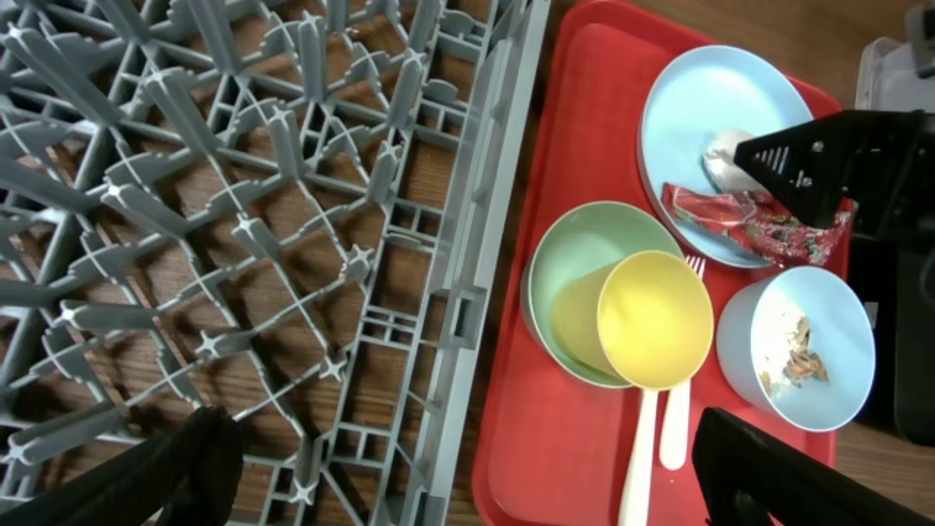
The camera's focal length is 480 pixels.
> If the yellow cup were dragged vertically to the bottom of the photo, would the bottom-left quarter contain it?
no
> Should a person facing the camera turn right to look at the yellow cup?
no
> If the plate @ (x=719, y=92) were pushed to the left in the image, would it end up nearer the photo's centre?
yes
